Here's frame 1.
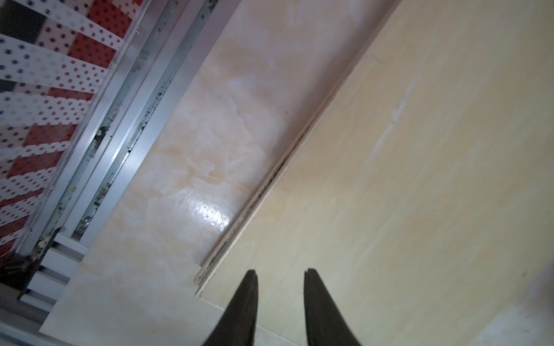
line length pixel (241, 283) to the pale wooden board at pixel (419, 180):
16.8 cm
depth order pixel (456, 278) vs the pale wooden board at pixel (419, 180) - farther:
pixel (456, 278)
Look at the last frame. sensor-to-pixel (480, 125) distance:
16.3 cm
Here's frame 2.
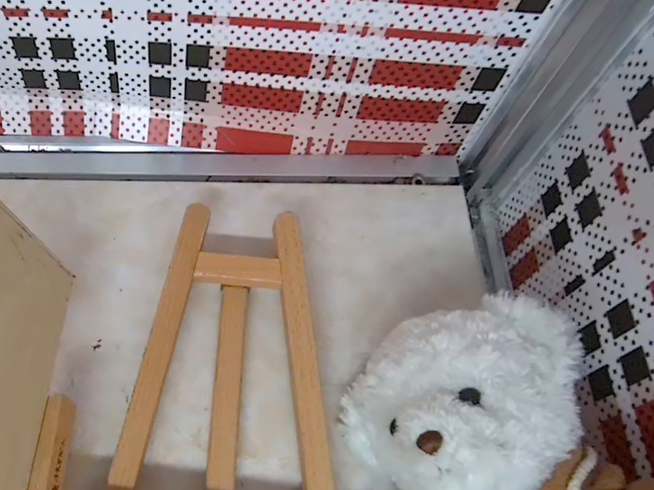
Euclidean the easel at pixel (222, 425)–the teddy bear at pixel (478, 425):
15.7 cm
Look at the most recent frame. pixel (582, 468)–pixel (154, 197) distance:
34.0 cm
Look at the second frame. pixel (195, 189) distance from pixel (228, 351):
14.5 cm
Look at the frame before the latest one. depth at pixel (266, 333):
21.6 cm
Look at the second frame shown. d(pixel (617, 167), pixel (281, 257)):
22.9 cm
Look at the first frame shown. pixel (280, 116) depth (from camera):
16.7 cm
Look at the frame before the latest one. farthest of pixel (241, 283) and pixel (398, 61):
pixel (398, 61)
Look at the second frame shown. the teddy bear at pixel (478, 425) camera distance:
36.2 cm
